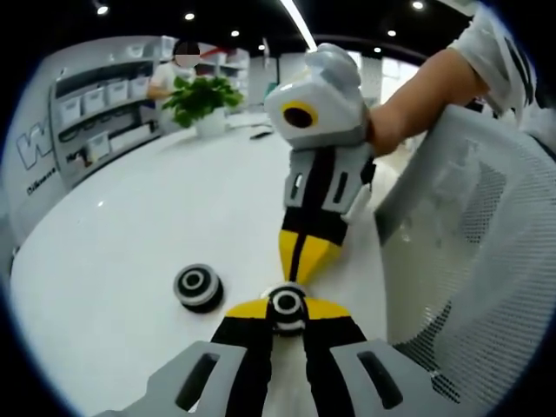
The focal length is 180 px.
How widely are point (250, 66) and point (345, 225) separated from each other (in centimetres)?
505.4

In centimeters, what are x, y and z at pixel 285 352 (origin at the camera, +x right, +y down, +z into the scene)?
(0.1, 10.0, 10.6)

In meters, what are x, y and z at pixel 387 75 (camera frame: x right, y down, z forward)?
(2.698, -3.588, 3.194)

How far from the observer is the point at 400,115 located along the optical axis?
17.0cm

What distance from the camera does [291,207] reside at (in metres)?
0.168

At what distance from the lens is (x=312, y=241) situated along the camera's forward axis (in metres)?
0.139

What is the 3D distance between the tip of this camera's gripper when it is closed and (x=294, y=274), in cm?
3.3

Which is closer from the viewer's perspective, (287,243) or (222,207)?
(287,243)

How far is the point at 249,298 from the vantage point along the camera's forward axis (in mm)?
144

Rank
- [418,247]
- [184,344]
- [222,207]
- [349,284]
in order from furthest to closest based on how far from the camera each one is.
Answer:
[222,207]
[418,247]
[349,284]
[184,344]

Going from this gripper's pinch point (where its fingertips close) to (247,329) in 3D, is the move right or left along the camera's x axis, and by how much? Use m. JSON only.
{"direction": "left", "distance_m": 0.021}

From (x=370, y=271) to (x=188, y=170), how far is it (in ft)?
1.388

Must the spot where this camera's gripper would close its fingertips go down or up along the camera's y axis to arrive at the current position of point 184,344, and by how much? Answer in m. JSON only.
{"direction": "down", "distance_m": 0.045}

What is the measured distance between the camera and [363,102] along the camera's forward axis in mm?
123

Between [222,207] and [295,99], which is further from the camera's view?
[222,207]

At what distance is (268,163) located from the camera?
1.302ft

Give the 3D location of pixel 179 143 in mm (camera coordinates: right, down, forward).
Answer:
(-473, -317, 699)

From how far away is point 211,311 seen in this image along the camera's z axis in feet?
0.430

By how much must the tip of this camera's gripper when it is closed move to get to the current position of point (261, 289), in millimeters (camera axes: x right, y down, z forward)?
(-23, 8, 36)

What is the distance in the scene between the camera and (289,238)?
156 mm

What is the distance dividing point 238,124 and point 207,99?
1.212 feet

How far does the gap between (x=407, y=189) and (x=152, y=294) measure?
332 mm

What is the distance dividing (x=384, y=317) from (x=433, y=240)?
0.370ft

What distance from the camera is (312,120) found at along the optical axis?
12.4 cm

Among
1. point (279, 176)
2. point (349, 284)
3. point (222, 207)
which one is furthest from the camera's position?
point (279, 176)

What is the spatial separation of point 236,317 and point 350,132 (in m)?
0.145

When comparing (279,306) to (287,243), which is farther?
(287,243)
